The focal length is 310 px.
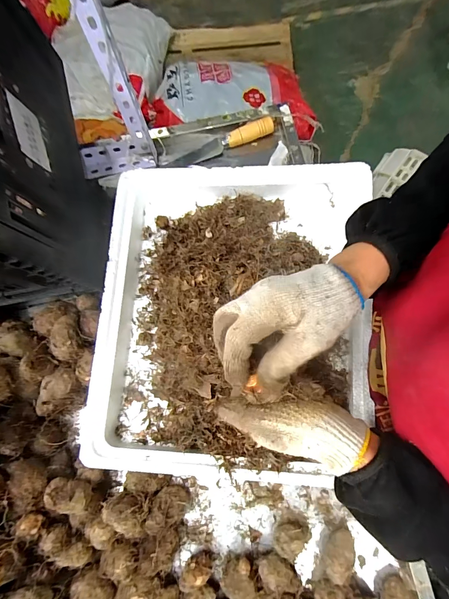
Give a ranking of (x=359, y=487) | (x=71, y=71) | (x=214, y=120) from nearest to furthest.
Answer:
(x=359, y=487)
(x=214, y=120)
(x=71, y=71)

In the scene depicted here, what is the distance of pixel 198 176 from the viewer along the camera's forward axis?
0.501 metres

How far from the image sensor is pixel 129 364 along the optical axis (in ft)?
1.549

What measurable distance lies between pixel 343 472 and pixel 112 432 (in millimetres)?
333

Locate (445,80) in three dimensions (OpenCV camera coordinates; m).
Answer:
(0.948, -0.909, 1.341)

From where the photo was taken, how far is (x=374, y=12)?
1425 millimetres

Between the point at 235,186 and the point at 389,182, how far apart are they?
1.580 ft

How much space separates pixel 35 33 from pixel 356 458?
69.3 centimetres

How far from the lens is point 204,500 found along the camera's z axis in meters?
0.414

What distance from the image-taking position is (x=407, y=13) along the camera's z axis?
1.424 metres

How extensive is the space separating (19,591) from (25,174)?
0.491 metres

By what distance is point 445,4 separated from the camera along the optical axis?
1.381 meters

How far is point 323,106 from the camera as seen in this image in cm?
139.7

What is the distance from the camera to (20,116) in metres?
0.452

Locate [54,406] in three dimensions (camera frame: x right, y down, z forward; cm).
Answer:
(-23.8, 15.9, 45.2)

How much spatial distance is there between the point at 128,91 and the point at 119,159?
0.424 ft

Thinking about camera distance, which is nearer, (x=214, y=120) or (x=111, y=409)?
(x=111, y=409)

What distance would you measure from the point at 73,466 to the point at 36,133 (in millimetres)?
462

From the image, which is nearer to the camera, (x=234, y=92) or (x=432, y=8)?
(x=234, y=92)

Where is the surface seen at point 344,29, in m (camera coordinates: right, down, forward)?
(0.525, -1.119, 1.415)

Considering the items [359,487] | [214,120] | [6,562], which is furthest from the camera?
[214,120]

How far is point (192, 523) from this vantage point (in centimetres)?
40.6

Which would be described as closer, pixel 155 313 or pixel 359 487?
pixel 359 487
